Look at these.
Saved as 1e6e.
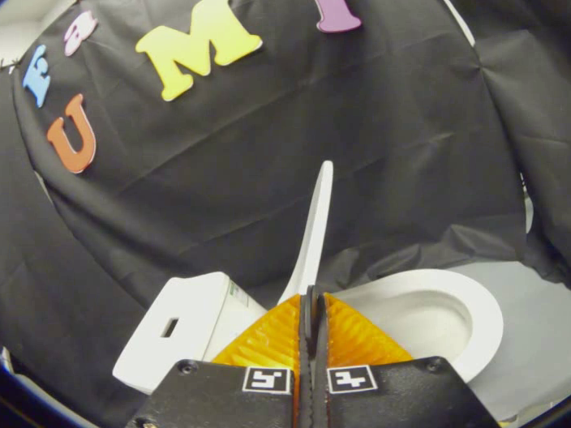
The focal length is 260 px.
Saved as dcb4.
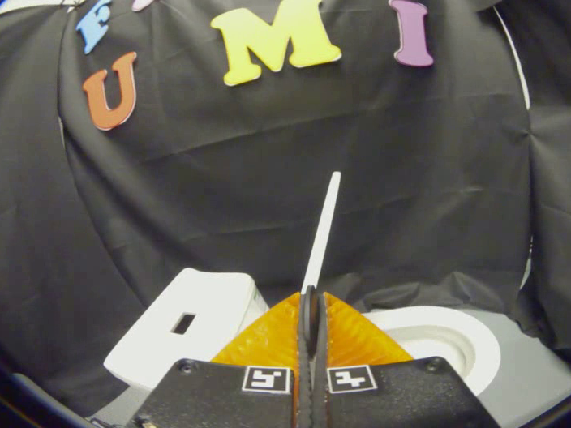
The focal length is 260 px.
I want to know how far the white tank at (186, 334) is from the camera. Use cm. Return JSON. {"result_cm": 37}
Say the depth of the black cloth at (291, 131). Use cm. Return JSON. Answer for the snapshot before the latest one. {"result_cm": 85}
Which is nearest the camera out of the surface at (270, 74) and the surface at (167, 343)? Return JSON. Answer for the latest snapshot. {"result": "surface at (167, 343)"}
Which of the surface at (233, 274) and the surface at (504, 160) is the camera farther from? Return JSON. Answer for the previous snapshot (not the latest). {"result": "surface at (233, 274)"}
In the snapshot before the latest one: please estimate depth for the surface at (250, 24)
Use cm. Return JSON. {"result_cm": 64}
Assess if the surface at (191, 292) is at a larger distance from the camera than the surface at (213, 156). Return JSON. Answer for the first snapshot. {"result": false}
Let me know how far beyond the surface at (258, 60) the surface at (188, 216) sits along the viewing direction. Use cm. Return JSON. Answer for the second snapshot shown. {"result_cm": 33}
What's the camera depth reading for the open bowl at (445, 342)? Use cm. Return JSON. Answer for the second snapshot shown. {"result_cm": 39}
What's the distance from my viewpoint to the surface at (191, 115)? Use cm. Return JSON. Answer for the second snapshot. {"result_cm": 85}
